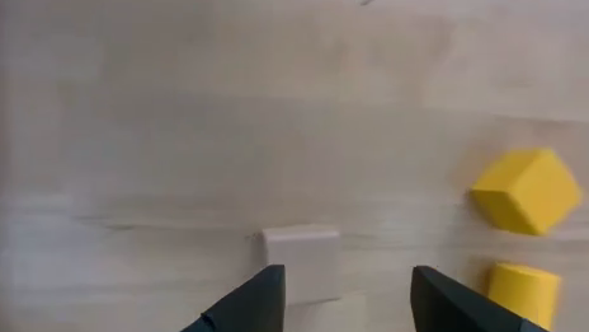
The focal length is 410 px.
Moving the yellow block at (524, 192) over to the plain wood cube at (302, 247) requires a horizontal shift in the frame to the left.
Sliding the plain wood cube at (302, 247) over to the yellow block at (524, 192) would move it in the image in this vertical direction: up.
